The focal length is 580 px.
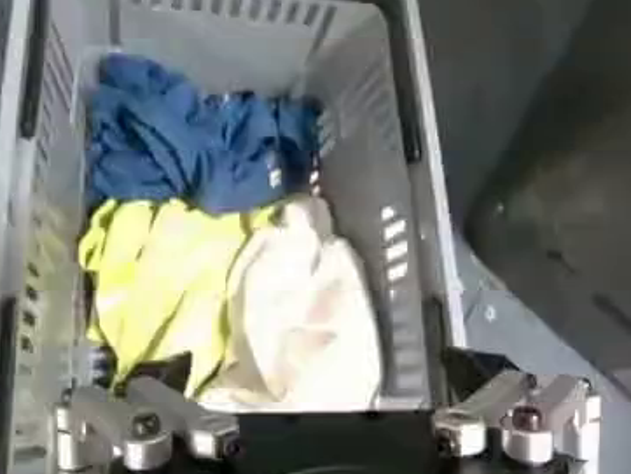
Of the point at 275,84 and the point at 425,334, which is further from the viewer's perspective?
the point at 275,84

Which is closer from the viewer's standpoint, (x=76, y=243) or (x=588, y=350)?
(x=76, y=243)

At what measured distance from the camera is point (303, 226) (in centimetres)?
54.0

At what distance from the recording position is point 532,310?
2.326ft

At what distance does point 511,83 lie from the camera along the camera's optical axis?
2.721 feet

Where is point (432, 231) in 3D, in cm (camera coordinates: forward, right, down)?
(41.9, 8.4, -0.4)

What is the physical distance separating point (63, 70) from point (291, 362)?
1.007 ft

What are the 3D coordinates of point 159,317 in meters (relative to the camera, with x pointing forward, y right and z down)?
(0.508, -0.138, 0.071)

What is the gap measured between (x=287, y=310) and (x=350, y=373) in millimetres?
80

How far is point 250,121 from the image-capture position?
0.570 m

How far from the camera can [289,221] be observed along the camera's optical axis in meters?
0.546

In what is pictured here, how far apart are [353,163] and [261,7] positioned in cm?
15.8

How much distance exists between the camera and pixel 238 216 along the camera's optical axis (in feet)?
1.837

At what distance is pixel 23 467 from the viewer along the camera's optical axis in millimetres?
345

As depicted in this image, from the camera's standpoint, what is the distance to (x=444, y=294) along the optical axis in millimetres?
407

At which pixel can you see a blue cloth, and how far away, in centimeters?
[182, 135], 53.0 centimeters

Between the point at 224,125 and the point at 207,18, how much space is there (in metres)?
0.109

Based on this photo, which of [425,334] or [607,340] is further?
[607,340]
